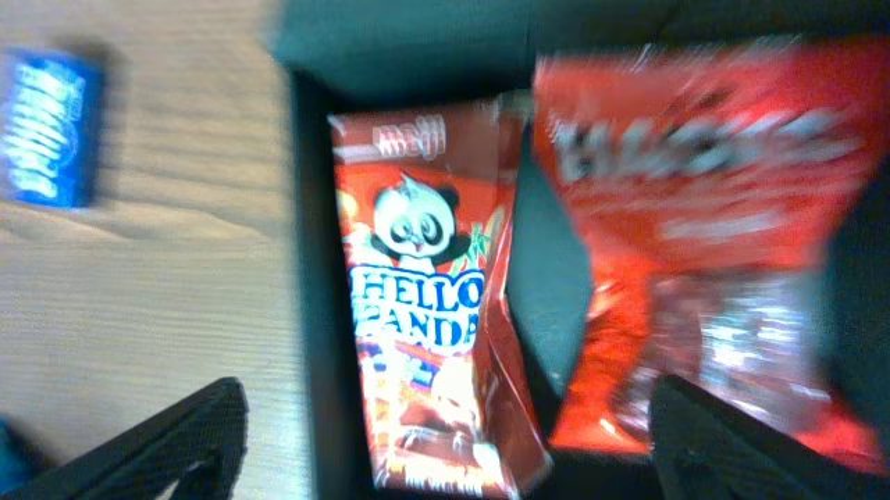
Query: In the picture from the camera on the wrist, what's the up/down difference between the blue packet at (53, 99) and the gripper's direction line?
Result: up 0.05 meters
Query: I need the approach-axis distance from the fingertips to the red packet at (712, 147).
Result: 0.07 meters
Query: Check whether the blue packet at (53, 99) lies right of the TCP.
Result: no
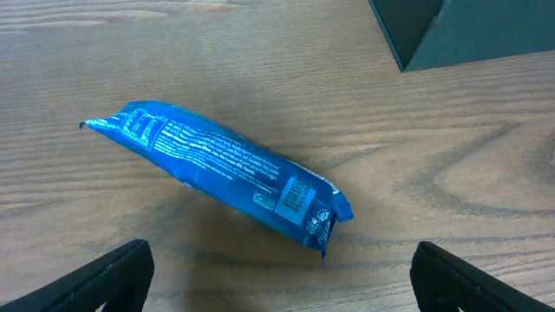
Query: I need the approach-axis distance from the fingertips to the blue packet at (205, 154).
Result: 0.09 meters
Query: Check whether the blue packet lies right of the TCP.
Result: no
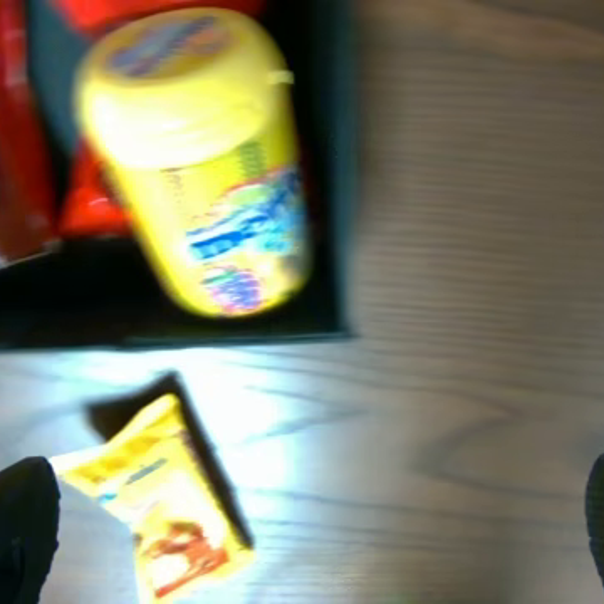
Query: I need the approach-axis distance from the fingertips to the container at (79, 301).
Result: 0.14 meters
Query: Check whether the container at (79, 301) lies right of the TCP.
Result: no
